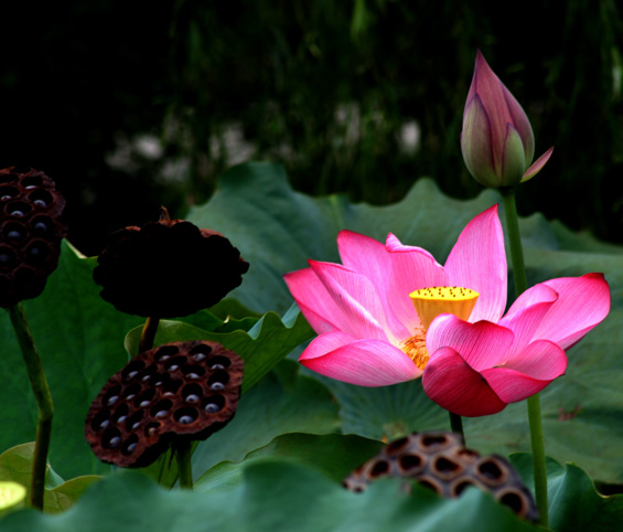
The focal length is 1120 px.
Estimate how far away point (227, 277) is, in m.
0.74
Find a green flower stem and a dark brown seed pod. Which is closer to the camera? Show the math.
Green flower stem: at (533, 400), depth ≈ 82.4 cm
Dark brown seed pod: at (447, 469), depth ≈ 59.8 cm
Compare the depths: 59.8 < 82.4
Closer to the camera: dark brown seed pod
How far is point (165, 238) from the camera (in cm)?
71.9
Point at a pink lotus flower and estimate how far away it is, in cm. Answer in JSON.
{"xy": [443, 331], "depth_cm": 78.6}
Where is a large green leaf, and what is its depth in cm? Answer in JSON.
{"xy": [238, 339], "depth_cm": 92.3}
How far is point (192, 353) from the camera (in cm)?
70.8
